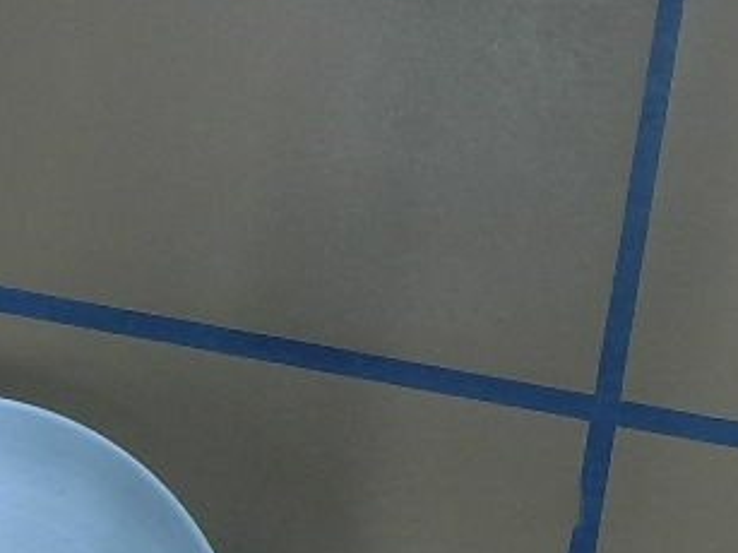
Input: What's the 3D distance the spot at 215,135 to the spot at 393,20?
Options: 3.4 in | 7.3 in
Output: 3.4 in
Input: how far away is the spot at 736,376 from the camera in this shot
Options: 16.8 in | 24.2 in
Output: 16.8 in
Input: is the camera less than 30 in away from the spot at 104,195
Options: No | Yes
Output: Yes
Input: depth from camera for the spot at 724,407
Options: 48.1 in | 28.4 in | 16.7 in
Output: 16.7 in
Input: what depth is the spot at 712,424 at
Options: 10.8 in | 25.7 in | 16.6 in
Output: 16.6 in
